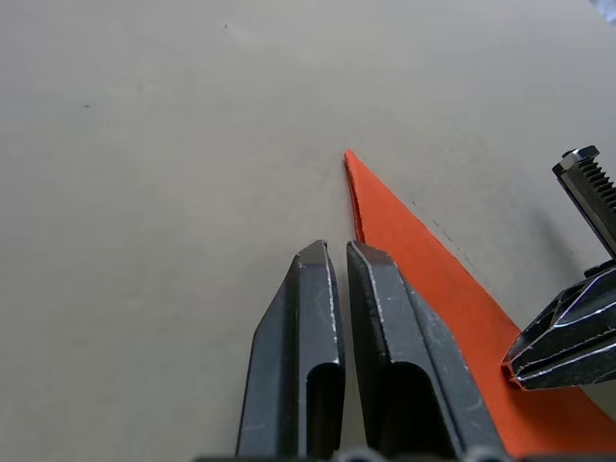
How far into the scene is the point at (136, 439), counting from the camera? about 7.4cm
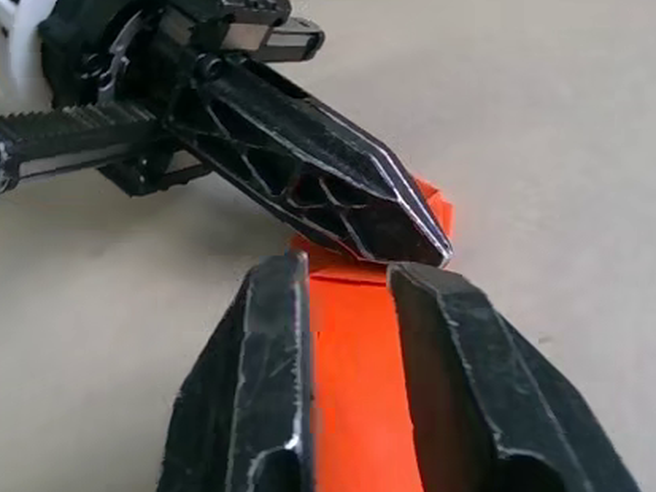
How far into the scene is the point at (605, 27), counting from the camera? about 21.3cm
